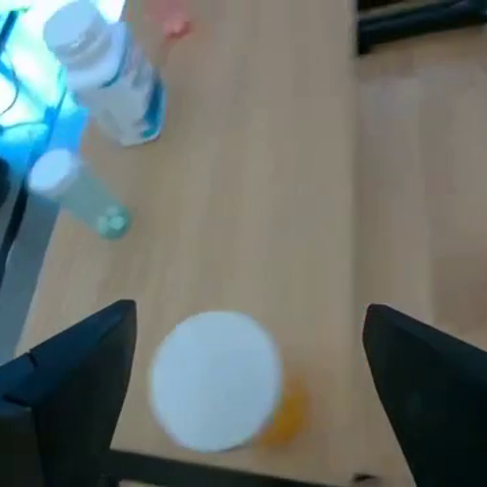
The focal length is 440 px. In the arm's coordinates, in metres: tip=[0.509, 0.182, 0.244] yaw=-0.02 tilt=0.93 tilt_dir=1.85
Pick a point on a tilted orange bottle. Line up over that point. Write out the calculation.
Tilted orange bottle: pixel (215, 382)
Going straight down, the gripper lands at: (323, 398)
Error right in the image ≈ -0.024 m
Error up in the image ≈ -0.004 m
Image right, in the arm's axes = (cos(yaw), sin(yaw)) = (cos(-0.02), sin(-0.02)) = (1.000, -0.020)
Image up, in the arm's axes = (-sin(yaw), cos(yaw)) = (0.020, 1.000)
Move = error right * image right + error up * image up = -0.024 * (1.000, -0.020) + (-0.004) * (0.020, 1.000) = (-0.024, -0.004) m
New position = tip + move = (0.509, 0.182) + (-0.024, -0.004) = (0.485, 0.178) m
Distance to move = sqrt((-0.024)^2 + (-0.004)^2) = 0.024 m
Lined up to begin with (within 0.02 m)? 0.024 >= 0.02, so no
